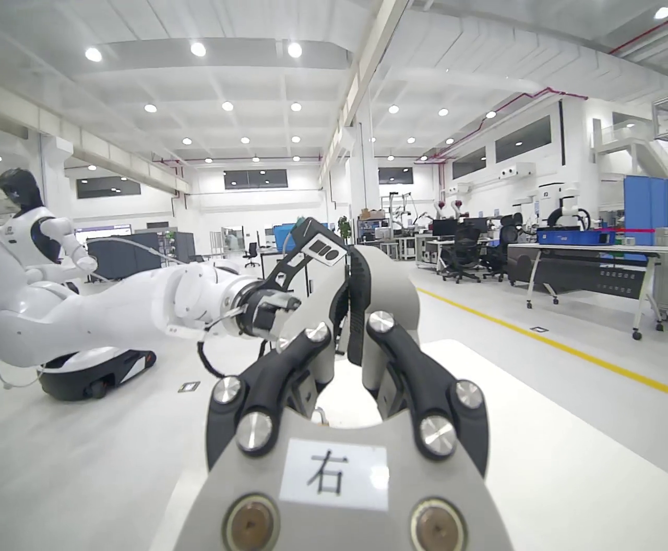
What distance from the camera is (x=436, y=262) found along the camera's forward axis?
4952 millimetres

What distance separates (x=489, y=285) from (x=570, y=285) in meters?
1.346

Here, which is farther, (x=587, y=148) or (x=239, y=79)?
(x=587, y=148)

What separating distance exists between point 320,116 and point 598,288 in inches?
206.14

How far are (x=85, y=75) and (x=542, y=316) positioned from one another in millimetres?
6496

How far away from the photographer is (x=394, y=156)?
21.359 feet

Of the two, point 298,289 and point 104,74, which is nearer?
point 298,289

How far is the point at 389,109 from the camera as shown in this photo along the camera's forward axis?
5.045 meters

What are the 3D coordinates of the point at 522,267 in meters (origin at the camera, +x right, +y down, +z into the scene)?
(2.568, 0.074, 3.405)

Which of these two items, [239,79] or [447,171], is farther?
[447,171]

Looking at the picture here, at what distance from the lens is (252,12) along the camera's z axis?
2.770 m

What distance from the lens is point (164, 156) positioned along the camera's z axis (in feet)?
18.727

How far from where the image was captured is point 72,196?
5.199 metres

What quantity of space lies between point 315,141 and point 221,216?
9.807 ft

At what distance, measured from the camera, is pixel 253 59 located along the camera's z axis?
340.2cm

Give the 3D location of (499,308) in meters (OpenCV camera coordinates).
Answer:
(1.800, 0.517, 2.733)

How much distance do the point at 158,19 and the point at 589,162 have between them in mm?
7496

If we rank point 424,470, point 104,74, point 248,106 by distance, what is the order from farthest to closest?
point 248,106 > point 104,74 > point 424,470

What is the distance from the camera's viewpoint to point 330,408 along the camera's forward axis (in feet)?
1.467

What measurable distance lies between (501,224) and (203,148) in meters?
6.392

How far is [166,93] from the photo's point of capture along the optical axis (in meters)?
3.808

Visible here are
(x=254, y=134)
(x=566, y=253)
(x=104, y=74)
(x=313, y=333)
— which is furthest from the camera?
(x=254, y=134)

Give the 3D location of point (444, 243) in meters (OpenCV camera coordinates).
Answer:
(1.960, -0.337, 4.571)
